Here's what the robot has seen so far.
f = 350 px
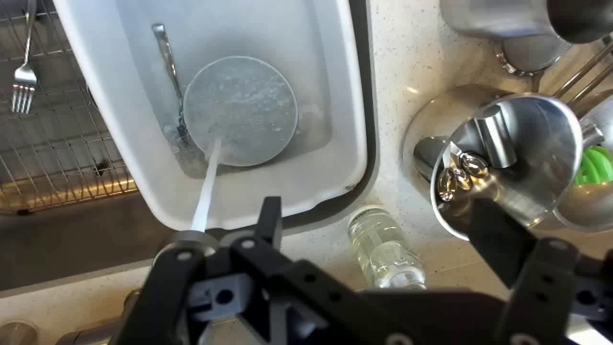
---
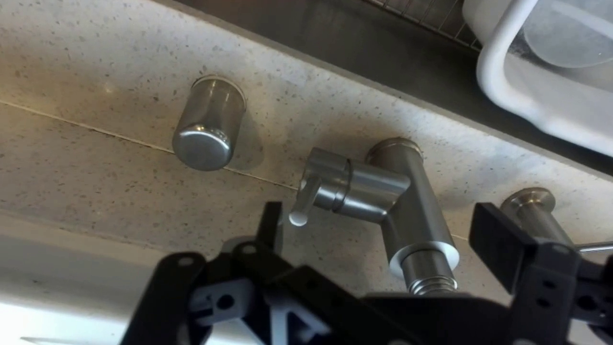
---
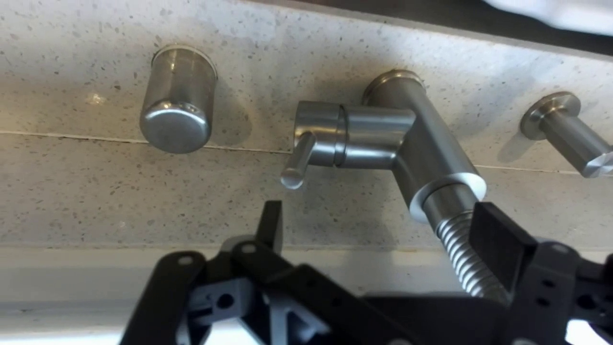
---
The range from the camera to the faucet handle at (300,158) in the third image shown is 19.3 cm.
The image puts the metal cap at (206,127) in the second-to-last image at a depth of 23.7 cm.
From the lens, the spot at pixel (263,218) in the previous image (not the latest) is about 13.7 cm away.
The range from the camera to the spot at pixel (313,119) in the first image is 60.6 cm.
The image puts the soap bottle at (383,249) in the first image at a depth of 40.5 cm.
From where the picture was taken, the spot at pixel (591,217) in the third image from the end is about 46.8 cm away.
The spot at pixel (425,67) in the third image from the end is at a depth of 42.9 cm.
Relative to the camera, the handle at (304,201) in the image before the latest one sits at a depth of 22.0 cm.
